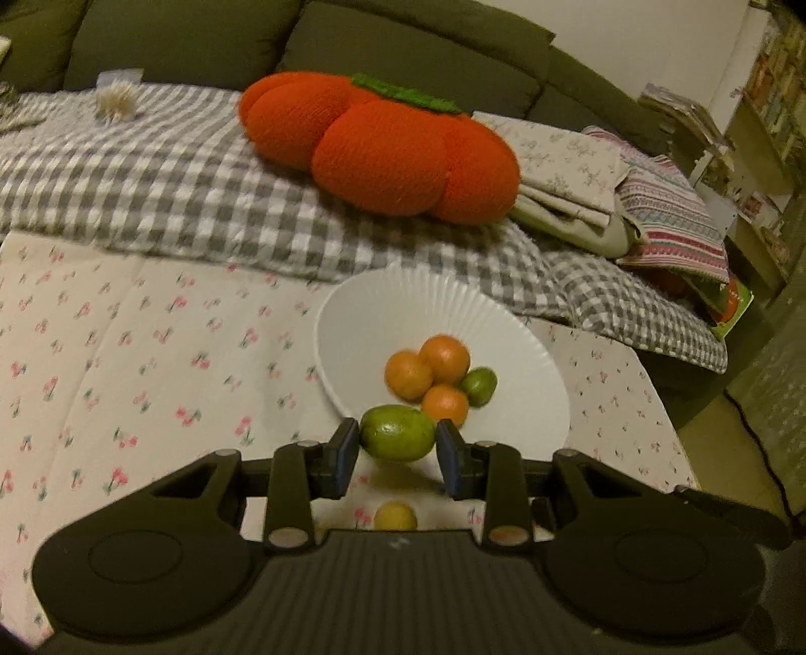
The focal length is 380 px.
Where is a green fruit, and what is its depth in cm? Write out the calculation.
Position in the image: (396, 433)
Edges: (396, 461), (399, 405)
Apparent size = √((399 − 396)² + (461 − 405)²) = 56 px
Physical size ≈ 2.5 cm
Depth = focal length × physical size / apparent size = 380 × 2.5 / 56 = 17.0 cm
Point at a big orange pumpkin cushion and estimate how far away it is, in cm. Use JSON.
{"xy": [393, 157], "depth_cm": 31.3}
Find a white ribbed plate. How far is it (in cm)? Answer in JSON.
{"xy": [382, 312], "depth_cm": 31.7}
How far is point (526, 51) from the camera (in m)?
0.668
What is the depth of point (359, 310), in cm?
29.9
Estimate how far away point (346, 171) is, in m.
0.311
